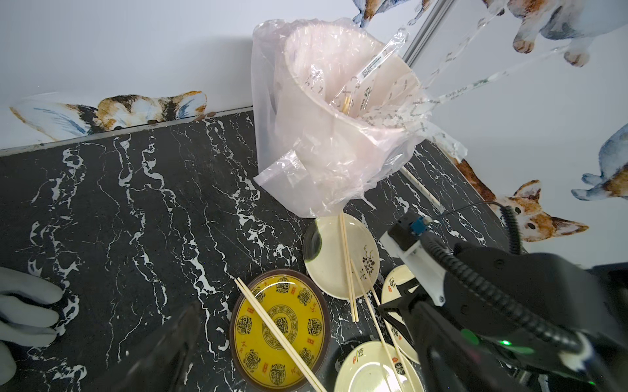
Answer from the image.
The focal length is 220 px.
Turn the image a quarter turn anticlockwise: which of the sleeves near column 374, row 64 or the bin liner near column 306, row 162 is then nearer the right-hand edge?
the bin liner
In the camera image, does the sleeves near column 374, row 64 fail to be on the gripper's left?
yes
